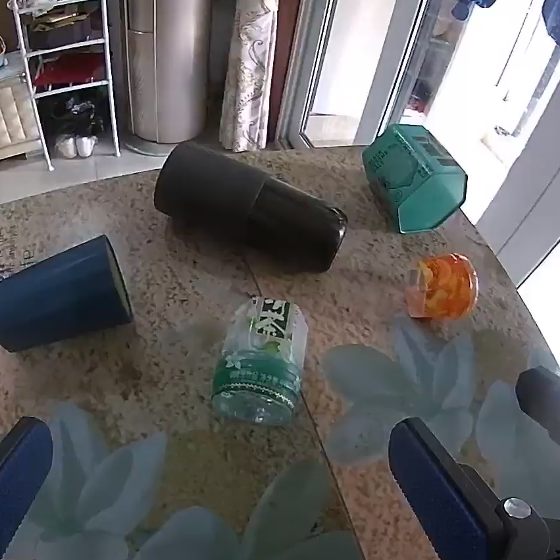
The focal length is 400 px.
Q1. Need depth of the dark blue cup from the camera.
A1. The depth is 29.4 centimeters.

Q2. Estimate the actual length of the black tumbler at (203, 187).
A2. It's 17.8 centimeters long.

Q3. narrower than 4 centimeters, the black tumbler at (203, 187)?
A3. no

